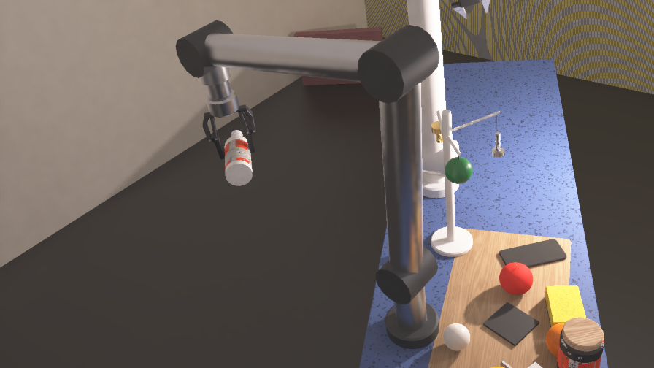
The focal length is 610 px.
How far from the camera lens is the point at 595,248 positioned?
2.713 m

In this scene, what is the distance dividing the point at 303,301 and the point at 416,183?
174.1cm

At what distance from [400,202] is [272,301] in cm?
176.4

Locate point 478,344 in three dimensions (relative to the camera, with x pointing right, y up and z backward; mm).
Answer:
(326, -344, -1316)

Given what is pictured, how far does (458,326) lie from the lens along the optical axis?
1.292 meters

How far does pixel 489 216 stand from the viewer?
163.3 cm

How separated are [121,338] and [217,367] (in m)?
0.511

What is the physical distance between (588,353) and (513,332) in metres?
0.228

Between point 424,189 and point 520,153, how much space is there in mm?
342

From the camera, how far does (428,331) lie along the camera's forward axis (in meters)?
1.319

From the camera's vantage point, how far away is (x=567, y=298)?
1333 mm

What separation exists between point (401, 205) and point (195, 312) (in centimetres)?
189.9

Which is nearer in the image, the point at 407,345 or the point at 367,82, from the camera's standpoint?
the point at 367,82

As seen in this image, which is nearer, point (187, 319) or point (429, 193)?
point (429, 193)

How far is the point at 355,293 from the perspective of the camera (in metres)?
2.716

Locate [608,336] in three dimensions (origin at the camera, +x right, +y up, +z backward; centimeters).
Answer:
(107.8, -58.3, -234.5)

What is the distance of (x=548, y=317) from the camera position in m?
1.344

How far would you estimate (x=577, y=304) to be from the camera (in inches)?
51.76

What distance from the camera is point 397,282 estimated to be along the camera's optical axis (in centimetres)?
122.4

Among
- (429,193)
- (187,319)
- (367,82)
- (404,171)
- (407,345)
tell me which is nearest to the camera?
(367,82)

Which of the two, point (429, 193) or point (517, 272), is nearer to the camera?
point (517, 272)

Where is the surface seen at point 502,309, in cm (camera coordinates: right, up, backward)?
(39.4, -28.1, -137.3)

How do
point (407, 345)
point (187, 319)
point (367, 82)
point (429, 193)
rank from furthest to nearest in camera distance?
1. point (187, 319)
2. point (429, 193)
3. point (407, 345)
4. point (367, 82)
